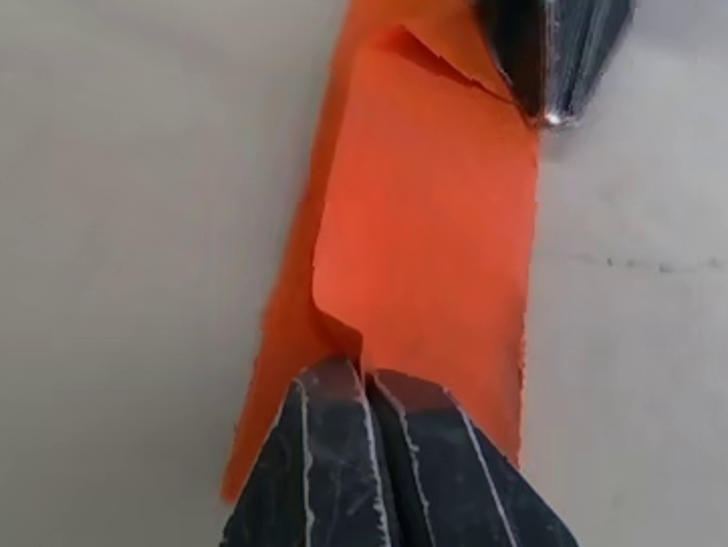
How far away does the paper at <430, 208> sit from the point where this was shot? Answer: 0.118 m
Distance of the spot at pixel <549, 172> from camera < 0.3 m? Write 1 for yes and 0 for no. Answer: 1
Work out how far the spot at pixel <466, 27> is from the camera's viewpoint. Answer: 0.135 m
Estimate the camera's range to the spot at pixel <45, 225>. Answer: 0.095 m
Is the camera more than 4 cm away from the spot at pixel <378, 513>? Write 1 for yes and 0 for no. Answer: 1
